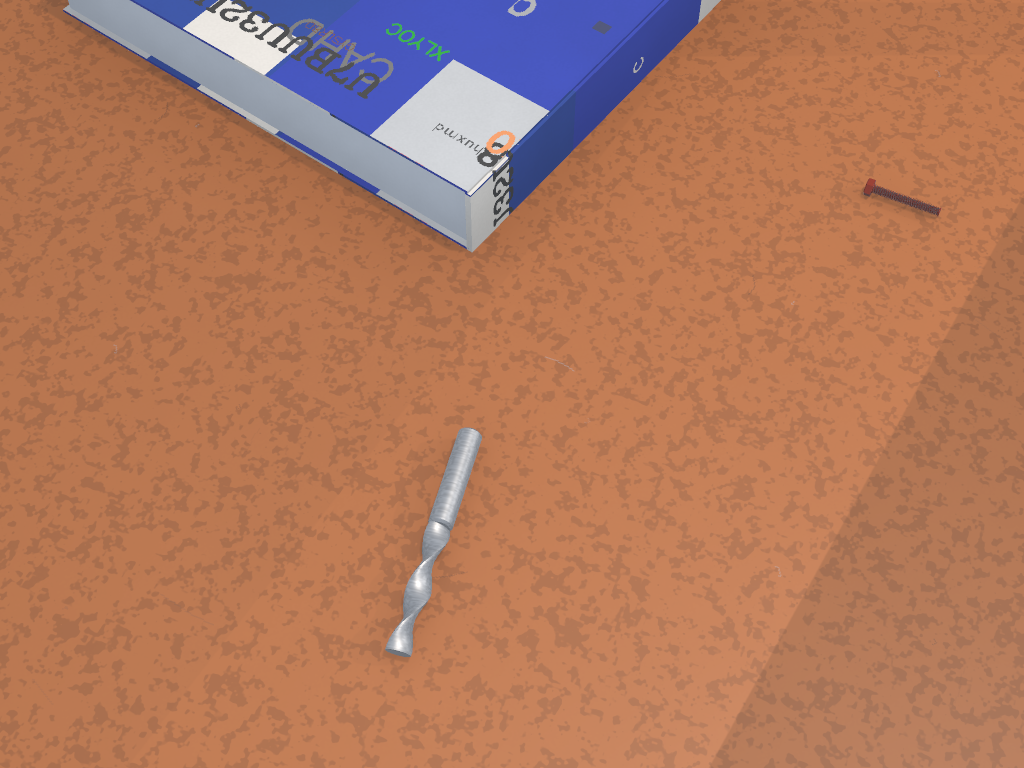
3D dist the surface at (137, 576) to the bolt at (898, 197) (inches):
9
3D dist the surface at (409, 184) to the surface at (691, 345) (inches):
4
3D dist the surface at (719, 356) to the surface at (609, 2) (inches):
5
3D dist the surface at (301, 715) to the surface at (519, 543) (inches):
3
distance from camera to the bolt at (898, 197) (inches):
17
